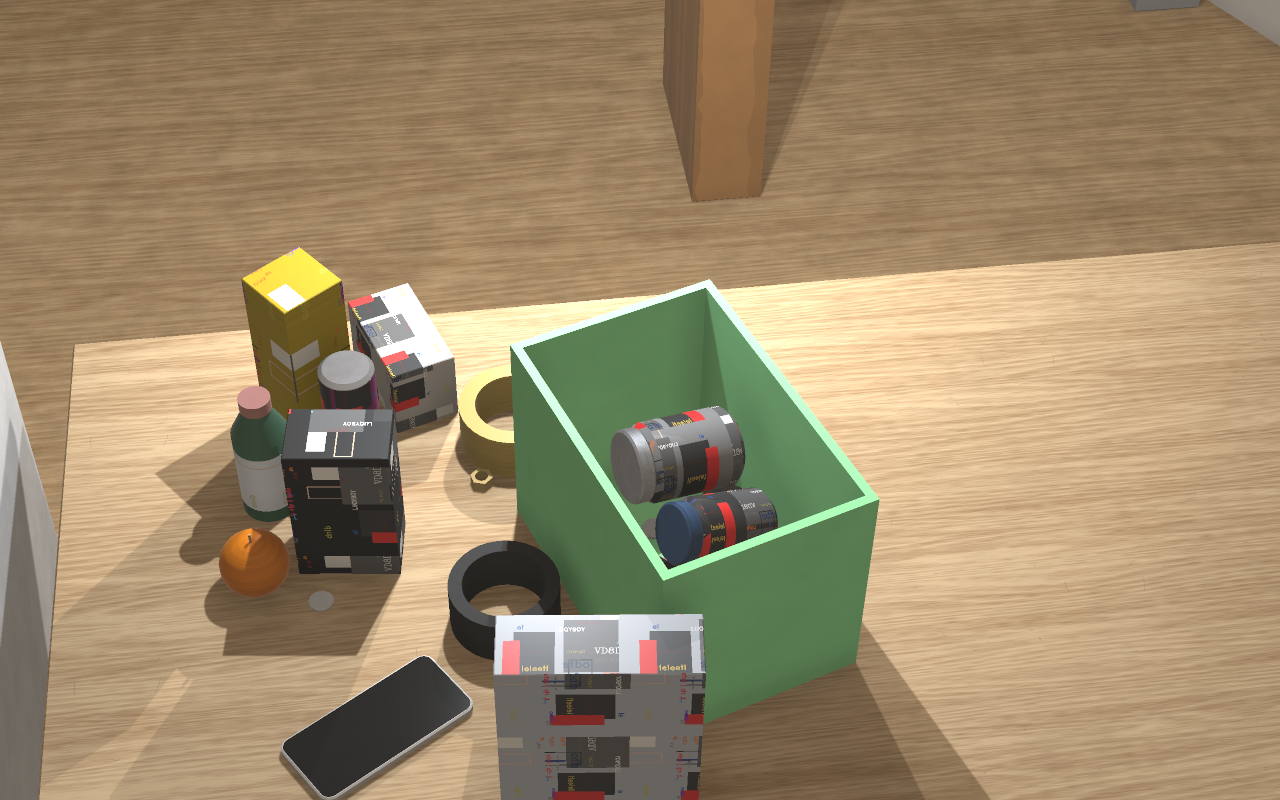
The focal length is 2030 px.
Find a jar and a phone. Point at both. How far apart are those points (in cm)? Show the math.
Jar: pixel (677, 455), depth: about 179.2 cm
Phone: pixel (376, 728), depth: about 176.6 cm
Gap in the image plane: about 35.3 cm
Depth gap = 179.2 - 176.6 = 2.6 cm
Straight-line distance = sqrt(gap in the image plane^2 + depth gap^2) = sqrt(35.3^2 + 2.6^2) = 35.4 cm
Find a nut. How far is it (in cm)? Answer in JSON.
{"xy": [479, 475], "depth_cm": 198.1}
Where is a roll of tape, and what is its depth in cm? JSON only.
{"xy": [496, 572], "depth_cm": 187.7}
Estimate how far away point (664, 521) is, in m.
1.787
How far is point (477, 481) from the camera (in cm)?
196.8
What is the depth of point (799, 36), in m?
3.941
